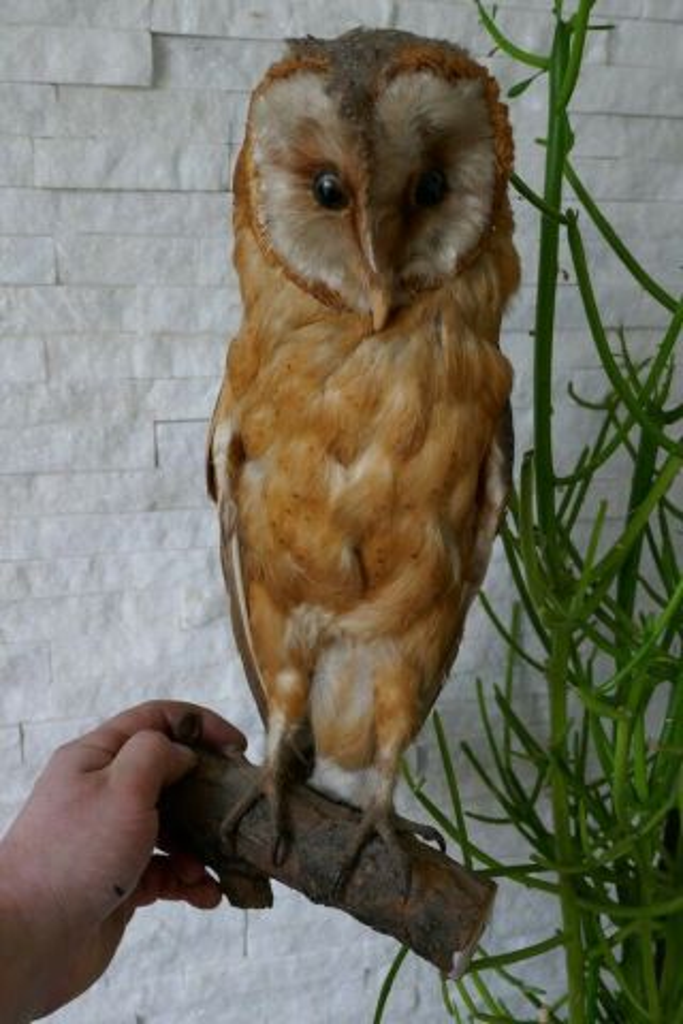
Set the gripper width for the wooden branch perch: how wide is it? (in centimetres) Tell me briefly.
It measures about 4.2 cm.
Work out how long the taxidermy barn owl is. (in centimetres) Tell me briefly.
I'd put the taxidermy barn owl at 32.8 cm.
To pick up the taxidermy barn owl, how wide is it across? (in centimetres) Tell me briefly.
Approximately 11.0 cm.
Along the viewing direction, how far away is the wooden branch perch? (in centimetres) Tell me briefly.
About 62.2 cm from the camera.
